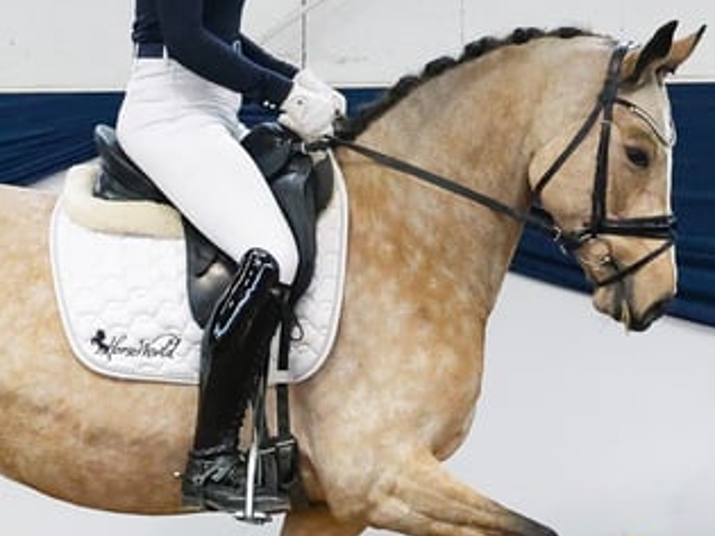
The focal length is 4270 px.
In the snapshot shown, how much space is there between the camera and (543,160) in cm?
982

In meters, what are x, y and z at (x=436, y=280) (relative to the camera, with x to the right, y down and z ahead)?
(0.18, 0.03, 9.74)

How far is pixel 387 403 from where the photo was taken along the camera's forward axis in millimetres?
9496

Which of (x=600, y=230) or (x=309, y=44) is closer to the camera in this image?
(x=600, y=230)

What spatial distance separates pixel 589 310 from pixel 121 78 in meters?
1.68

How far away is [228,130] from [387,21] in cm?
341

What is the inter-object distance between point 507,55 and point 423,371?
2.95 feet

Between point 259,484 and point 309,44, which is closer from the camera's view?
point 259,484

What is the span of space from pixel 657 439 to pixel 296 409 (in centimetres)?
301

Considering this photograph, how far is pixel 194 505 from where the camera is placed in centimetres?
976

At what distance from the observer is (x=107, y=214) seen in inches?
385

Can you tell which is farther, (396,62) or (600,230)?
(396,62)

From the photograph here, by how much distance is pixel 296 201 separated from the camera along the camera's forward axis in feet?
31.7

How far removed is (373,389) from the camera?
31.3ft

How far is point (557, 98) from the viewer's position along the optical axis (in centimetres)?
985

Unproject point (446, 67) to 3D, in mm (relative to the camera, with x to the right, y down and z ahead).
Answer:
(209, -474, 10079)

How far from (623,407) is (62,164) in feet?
5.96

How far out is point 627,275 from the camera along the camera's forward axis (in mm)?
9643

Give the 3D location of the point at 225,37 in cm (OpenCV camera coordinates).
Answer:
(-31, -54, 992)

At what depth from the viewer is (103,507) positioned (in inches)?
397

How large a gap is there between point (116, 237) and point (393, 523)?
957mm
